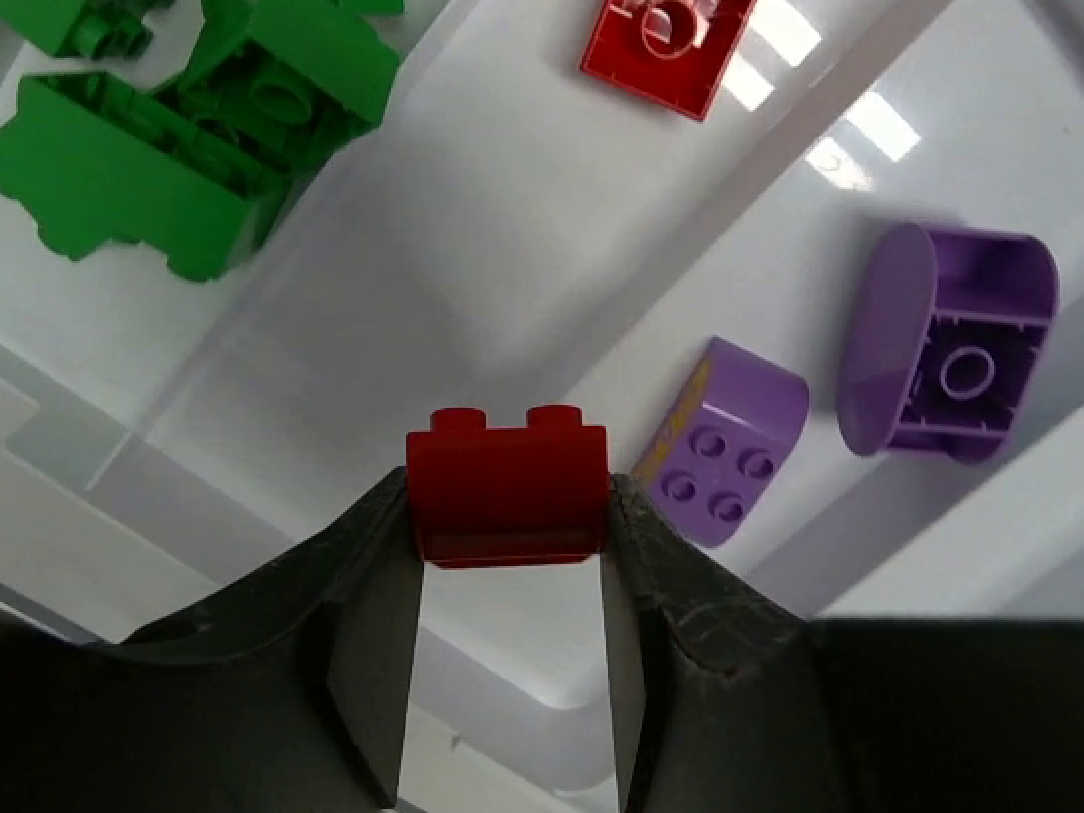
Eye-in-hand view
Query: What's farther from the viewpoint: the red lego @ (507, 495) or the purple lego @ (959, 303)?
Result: the purple lego
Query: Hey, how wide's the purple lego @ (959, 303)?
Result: about 1.8 in
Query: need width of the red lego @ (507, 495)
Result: about 1.3 in
